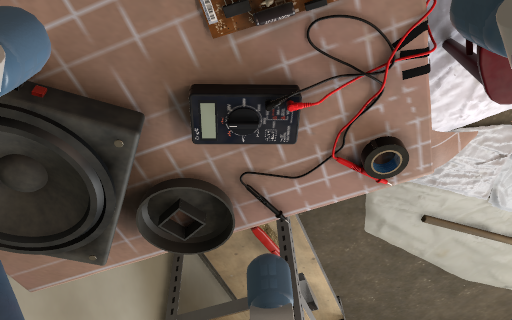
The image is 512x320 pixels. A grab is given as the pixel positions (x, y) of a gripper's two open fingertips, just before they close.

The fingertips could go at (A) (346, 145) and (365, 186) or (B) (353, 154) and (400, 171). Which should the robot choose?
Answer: B

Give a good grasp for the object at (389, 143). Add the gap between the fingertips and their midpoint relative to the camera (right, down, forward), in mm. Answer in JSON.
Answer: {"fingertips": [[355, 154], [410, 158]], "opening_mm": 76, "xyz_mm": [166, -4, 564]}

